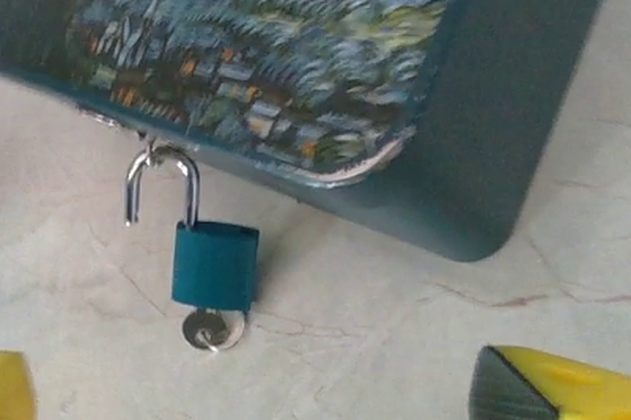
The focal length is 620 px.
1. If the arm reached for the image centre instead of the key at (211, 331), which way would it be off from the key at (211, 331), left or right?
A: left
B: right
B
2. Suppose a robot must pull the key at (211, 331), not push it, so it lines up with the image centre. Which side of the key at (211, 331) should the gripper hold, left or right?
A: left
B: right
B
3. Is the left half of the image free of the padlock at (214, 261)?
A: yes
B: no
B
